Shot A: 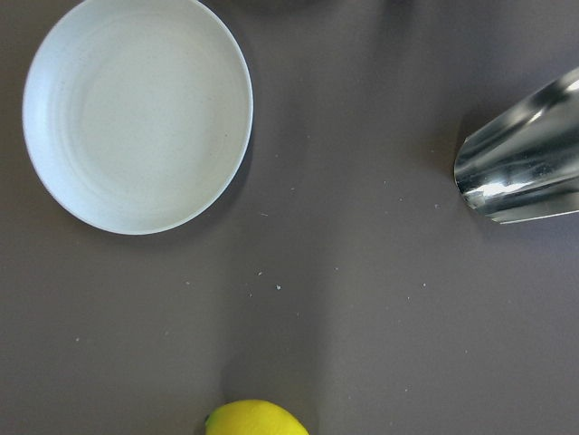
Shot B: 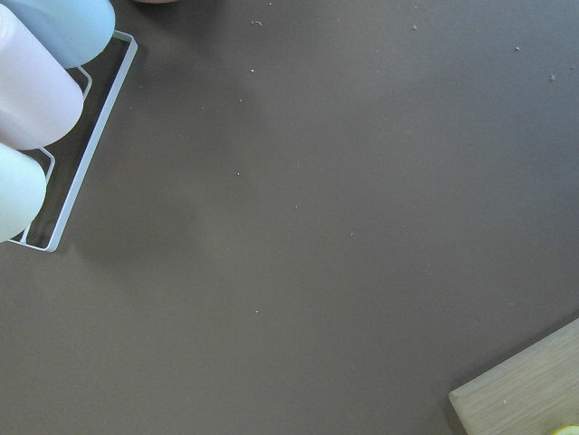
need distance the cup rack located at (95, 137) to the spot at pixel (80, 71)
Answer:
70 mm
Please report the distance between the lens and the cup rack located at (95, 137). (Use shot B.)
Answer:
411 mm
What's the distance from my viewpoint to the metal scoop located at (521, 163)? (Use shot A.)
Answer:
307 mm
